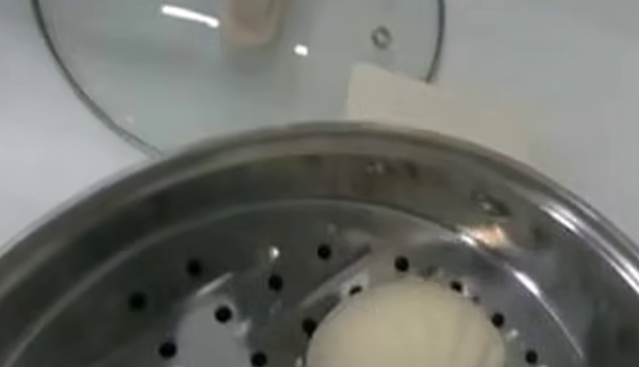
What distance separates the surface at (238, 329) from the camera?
25.5 cm
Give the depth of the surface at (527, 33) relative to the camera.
50.4 cm
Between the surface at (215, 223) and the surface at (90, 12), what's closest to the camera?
The surface at (215, 223)
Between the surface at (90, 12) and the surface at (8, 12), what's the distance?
4.9 cm
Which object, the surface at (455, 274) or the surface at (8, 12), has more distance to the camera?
The surface at (8, 12)
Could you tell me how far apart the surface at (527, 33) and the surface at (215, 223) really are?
34.8 cm
